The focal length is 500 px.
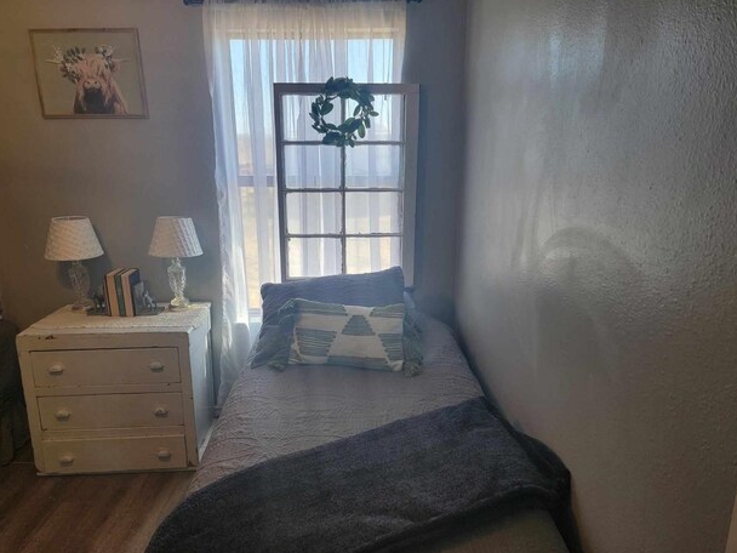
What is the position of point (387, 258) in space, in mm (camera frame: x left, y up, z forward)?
(-101, 96, 2708)

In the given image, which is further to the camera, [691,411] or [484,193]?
[484,193]

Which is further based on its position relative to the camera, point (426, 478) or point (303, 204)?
point (303, 204)

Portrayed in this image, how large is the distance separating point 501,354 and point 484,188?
0.71m

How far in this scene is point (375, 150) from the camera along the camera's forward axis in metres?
2.55

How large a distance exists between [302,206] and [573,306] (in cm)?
167

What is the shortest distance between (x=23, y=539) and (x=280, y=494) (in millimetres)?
1407

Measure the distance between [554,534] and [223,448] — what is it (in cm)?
95

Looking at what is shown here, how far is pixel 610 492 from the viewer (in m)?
1.06

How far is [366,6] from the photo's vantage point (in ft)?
7.80

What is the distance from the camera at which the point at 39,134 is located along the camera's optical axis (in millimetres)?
2472

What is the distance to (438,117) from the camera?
8.38 ft

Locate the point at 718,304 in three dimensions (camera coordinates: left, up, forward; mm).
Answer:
(-502, -41, 722)

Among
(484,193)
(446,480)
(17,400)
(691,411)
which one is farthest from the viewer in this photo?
(17,400)

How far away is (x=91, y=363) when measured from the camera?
2245 mm

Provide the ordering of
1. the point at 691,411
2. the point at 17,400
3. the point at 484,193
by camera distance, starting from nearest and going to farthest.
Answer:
the point at 691,411 < the point at 484,193 < the point at 17,400

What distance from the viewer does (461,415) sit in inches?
63.8

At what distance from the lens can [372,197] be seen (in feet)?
8.60

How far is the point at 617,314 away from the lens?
3.29 feet

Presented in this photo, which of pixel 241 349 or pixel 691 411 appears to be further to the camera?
pixel 241 349

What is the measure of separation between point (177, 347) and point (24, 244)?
1.10m

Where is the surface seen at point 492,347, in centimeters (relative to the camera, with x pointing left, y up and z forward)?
(-49, -28, 197)

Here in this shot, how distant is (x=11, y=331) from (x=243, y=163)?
56.9 inches
